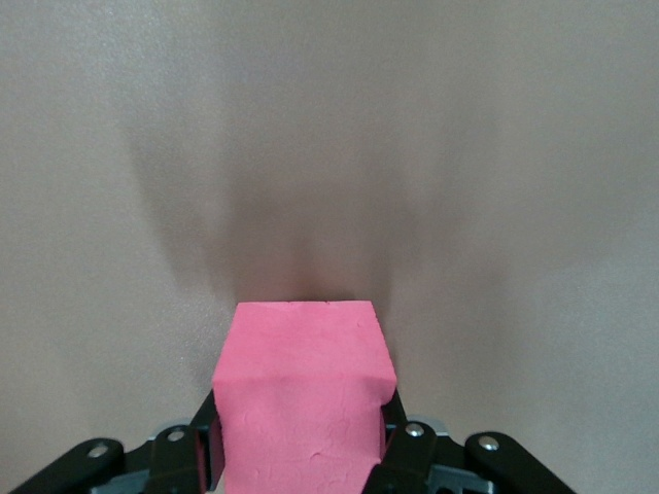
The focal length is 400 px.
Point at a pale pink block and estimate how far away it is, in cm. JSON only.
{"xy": [305, 378], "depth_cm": 12.9}
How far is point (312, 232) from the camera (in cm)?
16.9
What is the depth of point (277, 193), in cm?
16.2
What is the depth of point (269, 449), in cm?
13.1
